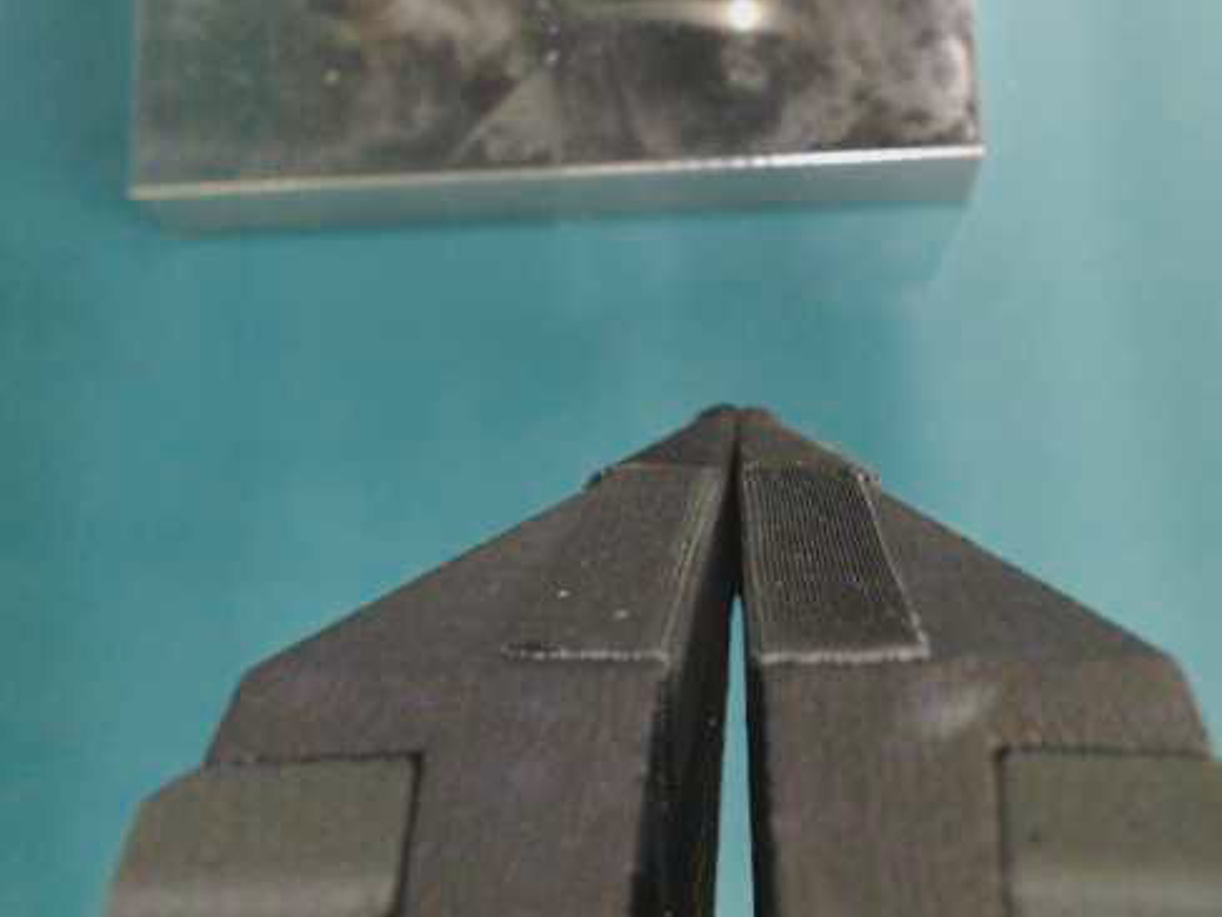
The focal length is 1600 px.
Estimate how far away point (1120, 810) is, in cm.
8.0
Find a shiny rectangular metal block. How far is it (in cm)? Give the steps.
Position in the image: (537, 43)
Edge pixels: (138, 15), (972, 15)
Size in pixels = 972 - 138 = 834 px
True size ≈ 14.7 cm
Distance from the camera = focal length * true size / size in pixels = 1600 * 14.7 / 834 = 28.2 cm
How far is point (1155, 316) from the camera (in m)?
0.288
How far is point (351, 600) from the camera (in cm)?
28.0
